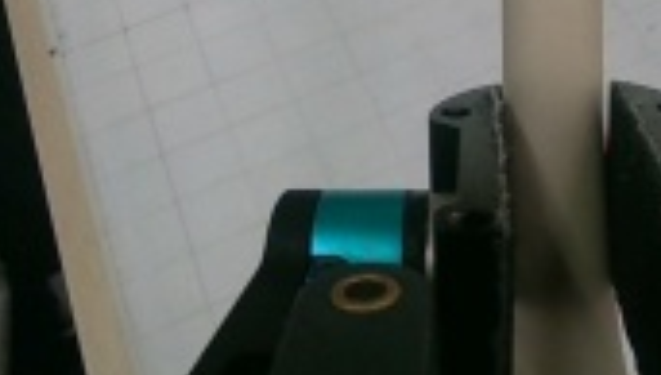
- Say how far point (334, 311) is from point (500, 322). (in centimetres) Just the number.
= 1.9
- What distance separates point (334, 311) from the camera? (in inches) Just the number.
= 2.6
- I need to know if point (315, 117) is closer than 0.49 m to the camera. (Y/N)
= Y.
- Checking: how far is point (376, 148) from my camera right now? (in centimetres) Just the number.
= 28.1
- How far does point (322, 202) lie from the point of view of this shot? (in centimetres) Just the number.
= 8.5
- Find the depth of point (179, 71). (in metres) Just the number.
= 0.311
